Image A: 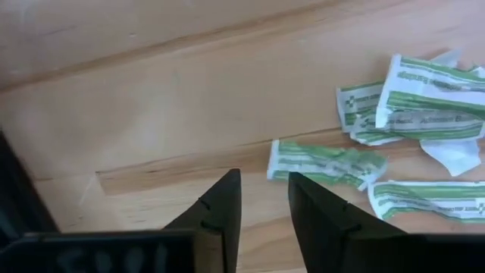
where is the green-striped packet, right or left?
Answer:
Right.
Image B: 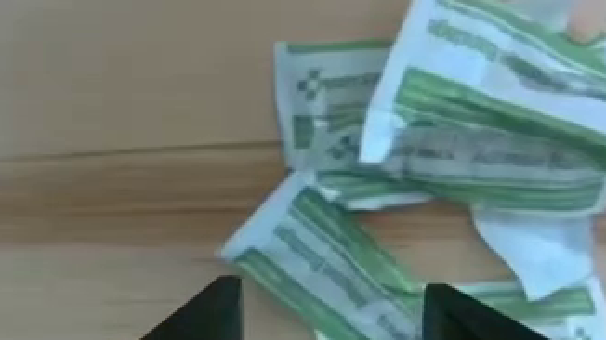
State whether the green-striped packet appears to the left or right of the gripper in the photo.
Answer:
Right.
